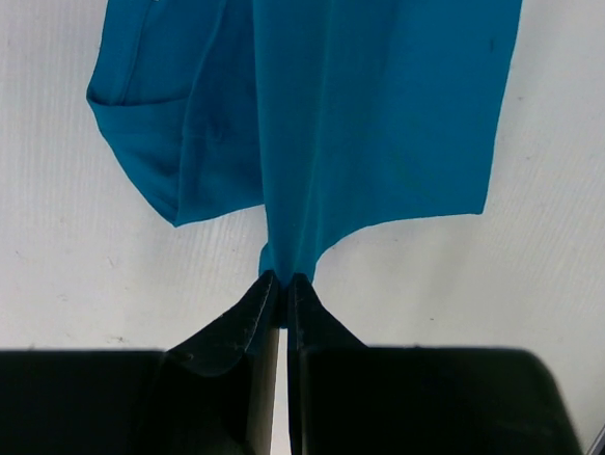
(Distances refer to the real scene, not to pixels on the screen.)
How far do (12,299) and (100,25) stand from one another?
0.186 metres

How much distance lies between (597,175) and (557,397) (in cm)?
30.9

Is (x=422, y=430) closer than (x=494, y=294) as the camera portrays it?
Yes

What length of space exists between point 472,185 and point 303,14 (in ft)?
0.509

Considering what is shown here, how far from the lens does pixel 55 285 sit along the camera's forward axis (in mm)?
269

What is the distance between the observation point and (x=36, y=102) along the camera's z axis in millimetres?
233

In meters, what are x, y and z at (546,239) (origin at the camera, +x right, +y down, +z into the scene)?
(0.175, 0.009, 0.289)

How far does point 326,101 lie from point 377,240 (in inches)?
4.08

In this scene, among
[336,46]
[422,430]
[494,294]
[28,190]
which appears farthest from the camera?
[494,294]

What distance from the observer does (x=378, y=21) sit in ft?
0.729

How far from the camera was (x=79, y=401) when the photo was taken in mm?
31

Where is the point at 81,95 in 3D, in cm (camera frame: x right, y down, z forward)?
(-12.8, -7.7, 23.4)

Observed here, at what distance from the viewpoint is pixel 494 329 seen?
31.0cm

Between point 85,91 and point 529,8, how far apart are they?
26.5cm

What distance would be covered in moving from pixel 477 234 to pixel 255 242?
0.155 meters

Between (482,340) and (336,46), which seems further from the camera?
(482,340)

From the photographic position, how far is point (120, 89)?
0.229 meters

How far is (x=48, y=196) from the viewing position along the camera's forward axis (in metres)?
0.250

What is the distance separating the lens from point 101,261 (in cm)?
26.6

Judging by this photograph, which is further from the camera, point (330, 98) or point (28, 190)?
point (28, 190)

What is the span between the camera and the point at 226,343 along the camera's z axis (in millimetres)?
82

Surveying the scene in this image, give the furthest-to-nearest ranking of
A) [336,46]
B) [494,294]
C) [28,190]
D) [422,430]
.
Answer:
[494,294] > [28,190] > [336,46] > [422,430]

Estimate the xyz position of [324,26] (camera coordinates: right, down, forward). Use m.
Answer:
(0.010, -0.096, 0.194)
